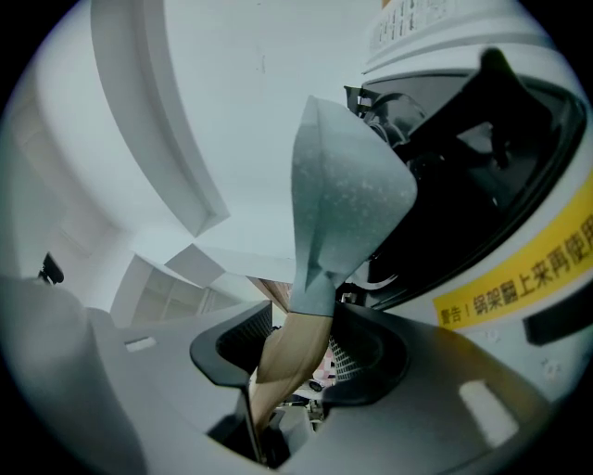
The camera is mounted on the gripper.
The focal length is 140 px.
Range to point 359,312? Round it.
Approximately 8 cm.
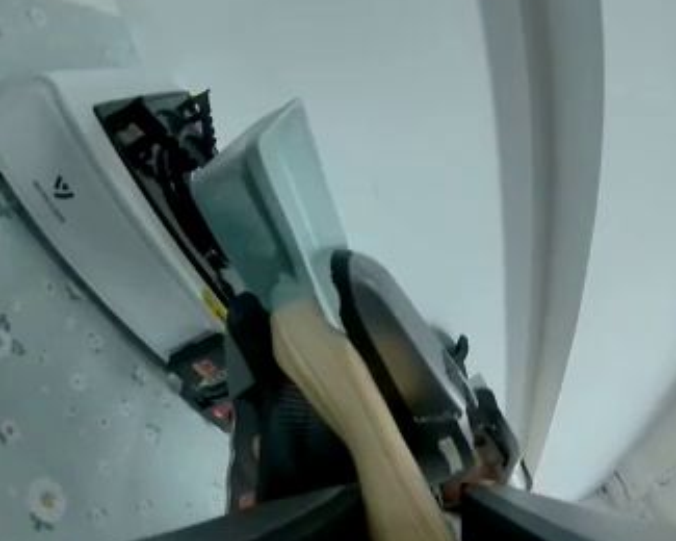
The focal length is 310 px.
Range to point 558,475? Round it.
Approximately 165 cm.
